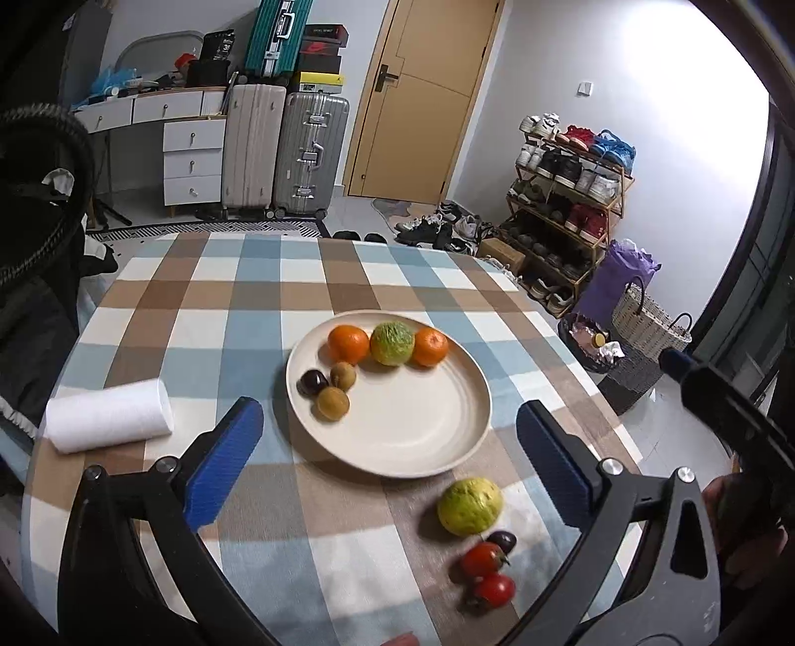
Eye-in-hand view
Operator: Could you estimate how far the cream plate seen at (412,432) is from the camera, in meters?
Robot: The cream plate seen at (412,432) sits about 0.291 m away.
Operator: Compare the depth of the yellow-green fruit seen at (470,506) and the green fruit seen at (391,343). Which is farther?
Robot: I think the green fruit.
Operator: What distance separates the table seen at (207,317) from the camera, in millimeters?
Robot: 344 mm, roughly.
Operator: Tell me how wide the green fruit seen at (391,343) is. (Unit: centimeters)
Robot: My estimate is 4.9 cm.
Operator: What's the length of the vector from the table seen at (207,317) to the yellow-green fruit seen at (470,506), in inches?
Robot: approx 14.1 in
